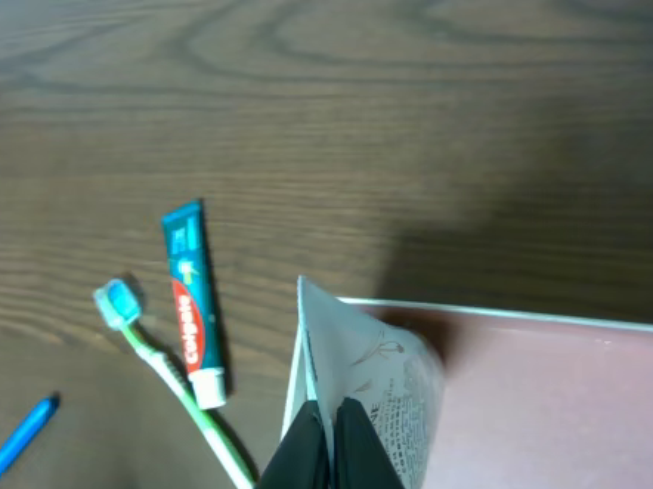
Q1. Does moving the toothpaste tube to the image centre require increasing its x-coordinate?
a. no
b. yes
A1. b. yes

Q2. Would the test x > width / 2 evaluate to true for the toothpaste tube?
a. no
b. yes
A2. a. no

